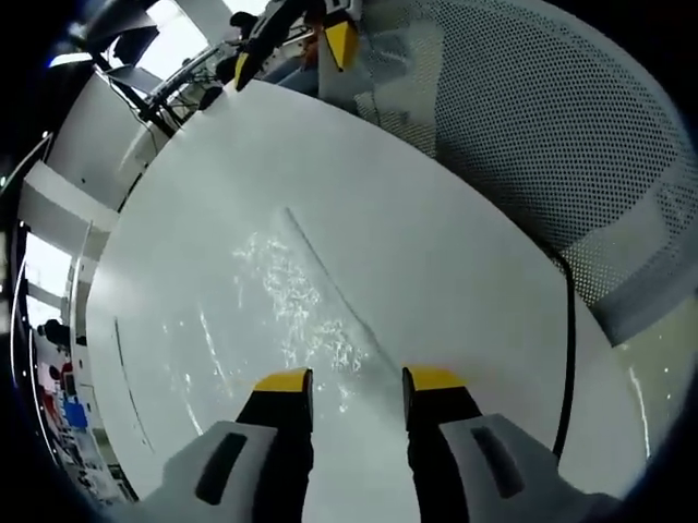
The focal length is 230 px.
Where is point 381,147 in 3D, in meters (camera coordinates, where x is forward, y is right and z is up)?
(0.199, 0.025, 0.109)

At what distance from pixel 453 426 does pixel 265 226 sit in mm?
212

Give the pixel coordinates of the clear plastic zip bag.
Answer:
(300, 299)

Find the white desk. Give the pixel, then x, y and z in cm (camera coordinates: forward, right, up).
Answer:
[459,251], at (15.2, 7.4, 0.8)

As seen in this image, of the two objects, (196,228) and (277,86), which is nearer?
(196,228)

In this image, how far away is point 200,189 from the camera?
276 millimetres

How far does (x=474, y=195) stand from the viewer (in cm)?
15.9

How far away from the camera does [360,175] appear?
195 millimetres

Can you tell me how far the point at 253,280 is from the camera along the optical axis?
194mm

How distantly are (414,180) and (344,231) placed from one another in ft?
0.239

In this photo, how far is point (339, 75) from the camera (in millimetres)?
218

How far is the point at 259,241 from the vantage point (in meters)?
0.205

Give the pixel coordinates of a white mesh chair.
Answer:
[545, 119]

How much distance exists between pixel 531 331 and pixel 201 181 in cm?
43.1

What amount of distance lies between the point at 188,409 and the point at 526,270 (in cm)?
36.1

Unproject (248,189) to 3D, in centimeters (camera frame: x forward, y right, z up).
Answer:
(23.5, -12.3, 8.5)

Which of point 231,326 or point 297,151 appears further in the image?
point 297,151

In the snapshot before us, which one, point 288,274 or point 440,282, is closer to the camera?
point 440,282

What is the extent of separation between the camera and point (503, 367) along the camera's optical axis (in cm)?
12.0

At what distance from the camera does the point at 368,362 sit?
0.147 metres
